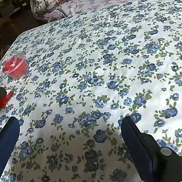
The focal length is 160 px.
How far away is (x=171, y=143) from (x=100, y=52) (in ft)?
0.601

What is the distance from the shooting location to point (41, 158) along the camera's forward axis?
17.6 cm

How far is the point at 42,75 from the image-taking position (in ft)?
0.928

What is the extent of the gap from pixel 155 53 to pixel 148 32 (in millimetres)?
58

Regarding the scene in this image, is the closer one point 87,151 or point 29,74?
point 87,151

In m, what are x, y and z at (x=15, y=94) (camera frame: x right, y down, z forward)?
(-0.136, 0.008, 0.273)

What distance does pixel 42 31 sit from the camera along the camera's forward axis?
410 millimetres

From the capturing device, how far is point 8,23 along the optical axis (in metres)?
1.292

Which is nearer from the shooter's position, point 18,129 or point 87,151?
point 18,129

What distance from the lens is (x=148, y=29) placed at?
0.262 meters

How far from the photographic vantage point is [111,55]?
0.251 meters

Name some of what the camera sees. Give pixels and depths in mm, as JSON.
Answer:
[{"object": "bedspread", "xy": [123, 68], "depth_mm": 224}, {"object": "tub", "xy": [15, 66], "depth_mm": 283}, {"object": "wrapper", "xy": [3, 100], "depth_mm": 254}]

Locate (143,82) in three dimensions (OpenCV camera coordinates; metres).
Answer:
(0.066, -0.010, 0.198)

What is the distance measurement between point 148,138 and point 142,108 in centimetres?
8.7

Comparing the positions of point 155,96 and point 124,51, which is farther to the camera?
point 124,51

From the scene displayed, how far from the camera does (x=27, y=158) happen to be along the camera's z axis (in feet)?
0.595

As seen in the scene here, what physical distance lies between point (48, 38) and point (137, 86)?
26.8 centimetres

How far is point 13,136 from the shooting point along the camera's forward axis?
97 mm
